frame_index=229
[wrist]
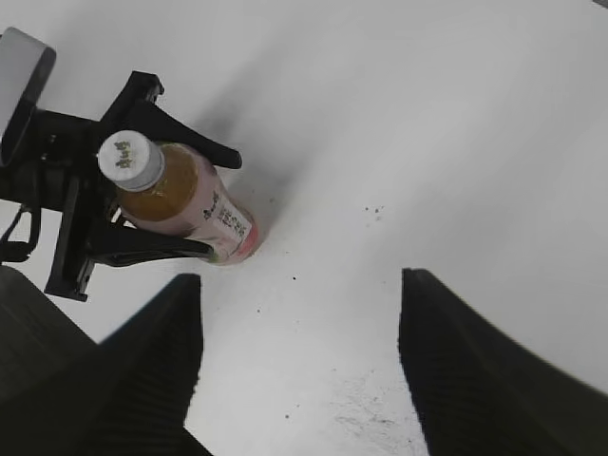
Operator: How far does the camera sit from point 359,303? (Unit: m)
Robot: Around 0.419 metres
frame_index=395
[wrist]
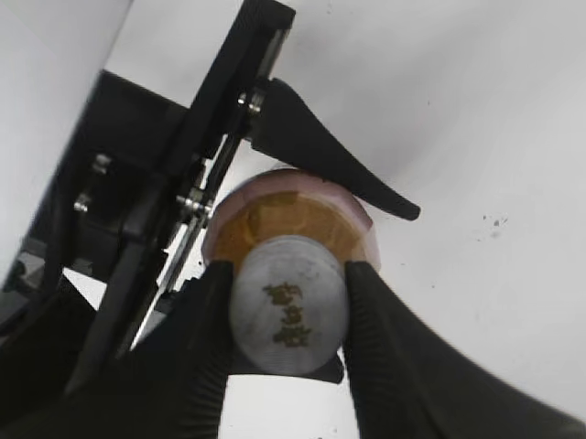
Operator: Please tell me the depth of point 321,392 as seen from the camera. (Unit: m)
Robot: Around 0.329 metres
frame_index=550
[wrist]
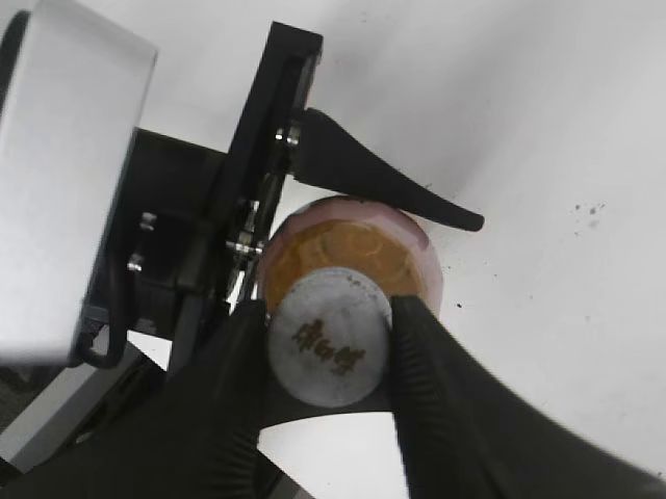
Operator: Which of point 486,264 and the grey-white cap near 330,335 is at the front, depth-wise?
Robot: The grey-white cap near 330,335
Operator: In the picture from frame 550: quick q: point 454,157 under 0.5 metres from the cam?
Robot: Yep
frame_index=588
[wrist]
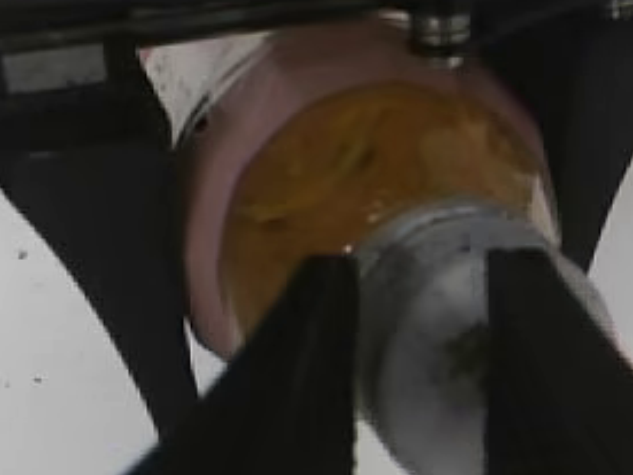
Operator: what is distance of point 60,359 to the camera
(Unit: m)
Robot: Around 0.337 metres
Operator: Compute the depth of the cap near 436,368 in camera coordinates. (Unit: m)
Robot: Around 0.113 metres
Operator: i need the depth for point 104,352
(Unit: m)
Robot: Around 0.339 metres
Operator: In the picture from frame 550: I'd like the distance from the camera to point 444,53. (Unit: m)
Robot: Around 0.308 metres
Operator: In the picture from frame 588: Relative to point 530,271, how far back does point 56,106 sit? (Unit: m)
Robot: Around 0.039 metres
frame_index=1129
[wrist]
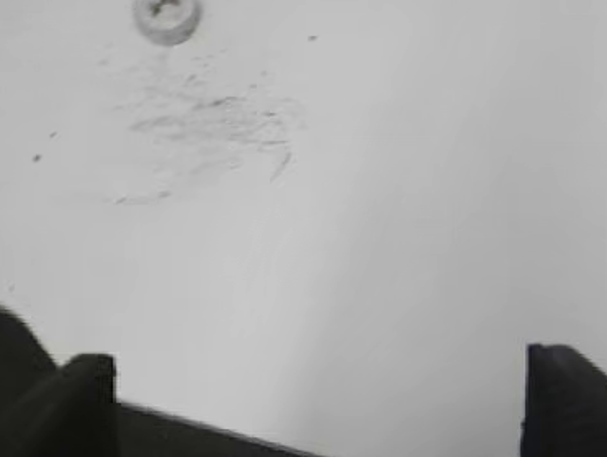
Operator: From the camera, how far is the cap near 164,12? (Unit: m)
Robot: Around 0.384 metres
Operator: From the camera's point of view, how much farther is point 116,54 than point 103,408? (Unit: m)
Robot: Around 0.276 metres
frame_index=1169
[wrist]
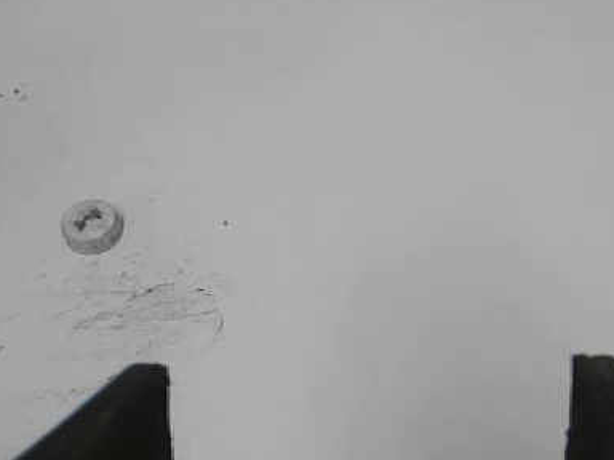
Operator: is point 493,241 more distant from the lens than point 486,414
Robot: Yep
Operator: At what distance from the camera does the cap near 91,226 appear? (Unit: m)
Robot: Around 0.431 metres
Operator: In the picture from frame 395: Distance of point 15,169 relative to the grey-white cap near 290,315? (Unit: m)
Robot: Around 0.060 metres
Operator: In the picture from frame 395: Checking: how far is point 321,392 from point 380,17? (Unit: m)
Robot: Around 0.263 metres
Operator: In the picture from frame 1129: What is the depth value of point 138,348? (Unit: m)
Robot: Around 0.332 metres
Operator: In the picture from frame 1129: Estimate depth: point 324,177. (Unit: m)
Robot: Around 0.362 metres
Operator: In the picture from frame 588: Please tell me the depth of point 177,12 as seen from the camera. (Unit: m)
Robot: Around 0.153 metres
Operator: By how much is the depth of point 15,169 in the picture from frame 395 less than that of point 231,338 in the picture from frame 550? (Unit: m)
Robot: 0.022 metres
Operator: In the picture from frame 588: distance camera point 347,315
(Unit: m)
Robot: Around 0.108 metres
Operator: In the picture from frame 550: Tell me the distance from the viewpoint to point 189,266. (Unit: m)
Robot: Around 0.139 metres
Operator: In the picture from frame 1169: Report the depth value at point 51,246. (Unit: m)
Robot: Around 0.438 metres
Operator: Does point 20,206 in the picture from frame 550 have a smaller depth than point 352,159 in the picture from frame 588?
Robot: Yep
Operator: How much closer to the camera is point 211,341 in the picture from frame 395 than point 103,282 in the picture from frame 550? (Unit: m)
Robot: 0.053 metres
